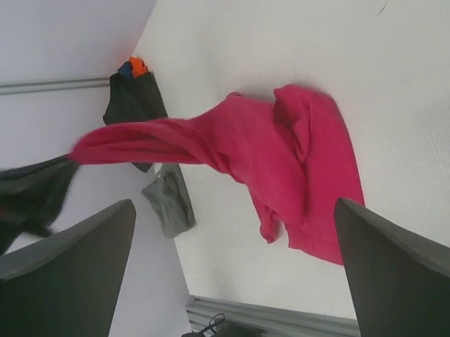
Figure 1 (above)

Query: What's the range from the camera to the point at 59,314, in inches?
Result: The camera is 3.4 inches from the point at 59,314.
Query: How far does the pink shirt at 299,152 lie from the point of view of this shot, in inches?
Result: Its depth is about 19.0 inches.
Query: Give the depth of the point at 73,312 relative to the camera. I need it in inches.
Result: The depth is 3.7 inches.
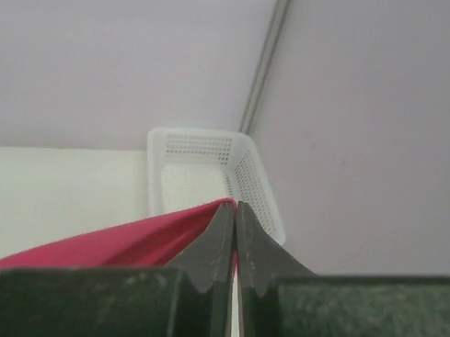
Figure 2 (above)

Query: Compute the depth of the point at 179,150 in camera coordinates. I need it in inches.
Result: 36.0 inches from the camera.
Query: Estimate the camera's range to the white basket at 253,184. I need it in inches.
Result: Estimated at 33.9 inches.
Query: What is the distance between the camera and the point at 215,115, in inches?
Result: It's 36.3 inches away.
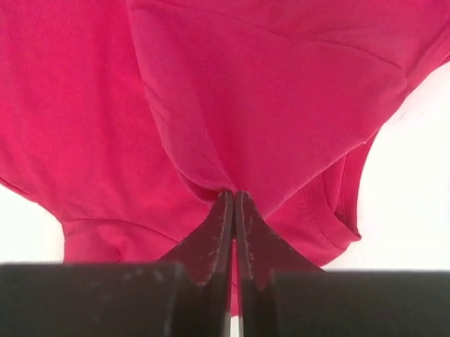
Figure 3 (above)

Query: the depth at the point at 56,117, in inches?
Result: It's about 12.1 inches away.
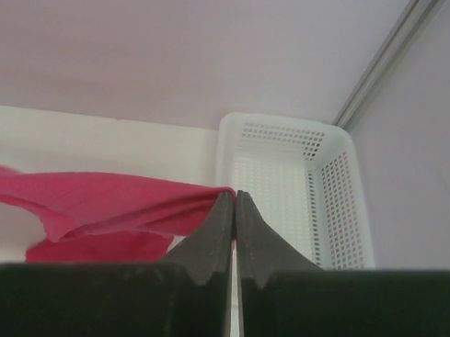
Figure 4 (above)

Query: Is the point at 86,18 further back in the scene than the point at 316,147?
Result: no
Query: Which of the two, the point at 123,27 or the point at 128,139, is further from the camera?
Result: The point at 128,139, by depth.
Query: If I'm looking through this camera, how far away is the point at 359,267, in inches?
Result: That's 23.3 inches.
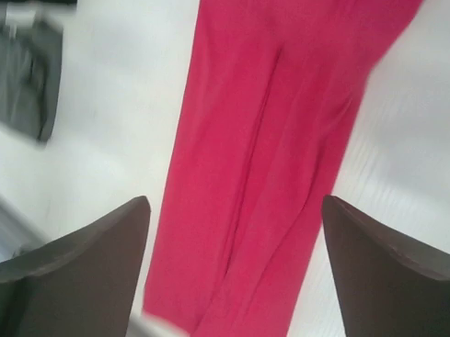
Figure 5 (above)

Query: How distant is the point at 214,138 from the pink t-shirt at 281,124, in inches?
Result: 3.4 inches
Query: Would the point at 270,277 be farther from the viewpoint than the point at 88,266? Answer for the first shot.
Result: yes
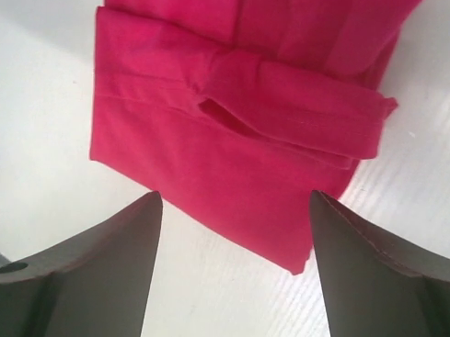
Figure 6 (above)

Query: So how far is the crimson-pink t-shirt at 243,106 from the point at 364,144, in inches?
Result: Straight line: 2.7 inches.
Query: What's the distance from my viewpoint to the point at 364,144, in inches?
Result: It's roughly 7.5 inches from the lens.
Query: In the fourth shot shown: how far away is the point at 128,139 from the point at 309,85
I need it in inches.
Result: I get 15.2 inches.
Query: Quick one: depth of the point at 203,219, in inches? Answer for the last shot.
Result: 10.8 inches.
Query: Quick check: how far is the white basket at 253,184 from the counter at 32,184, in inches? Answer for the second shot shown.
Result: I'd say 19.6 inches.
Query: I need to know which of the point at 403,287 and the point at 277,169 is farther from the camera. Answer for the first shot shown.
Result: The point at 277,169 is deeper.
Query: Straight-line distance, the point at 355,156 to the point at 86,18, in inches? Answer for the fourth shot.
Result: ~20.9 inches
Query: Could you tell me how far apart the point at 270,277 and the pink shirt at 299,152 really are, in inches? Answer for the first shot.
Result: They're about 11.0 inches apart.
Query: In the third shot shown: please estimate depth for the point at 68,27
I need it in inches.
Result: Roughly 11.1 inches.
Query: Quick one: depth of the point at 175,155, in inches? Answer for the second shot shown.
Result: The depth is 36.2 inches.
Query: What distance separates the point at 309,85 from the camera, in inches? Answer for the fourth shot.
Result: Approximately 25.8 inches.
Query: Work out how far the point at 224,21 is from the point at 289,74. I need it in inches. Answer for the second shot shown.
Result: Around 7.0 inches, point to point.
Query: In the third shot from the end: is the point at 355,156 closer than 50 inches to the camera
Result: yes
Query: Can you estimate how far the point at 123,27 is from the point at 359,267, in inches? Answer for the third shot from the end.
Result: It's about 21.5 inches.
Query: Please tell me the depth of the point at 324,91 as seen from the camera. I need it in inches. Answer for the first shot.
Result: About 17.8 inches from the camera.
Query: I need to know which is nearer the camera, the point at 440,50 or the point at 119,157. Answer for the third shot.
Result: The point at 440,50 sits closer.
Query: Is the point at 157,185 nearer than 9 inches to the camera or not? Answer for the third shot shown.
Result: no
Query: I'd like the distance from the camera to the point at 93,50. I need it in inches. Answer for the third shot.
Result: 11.3 inches.
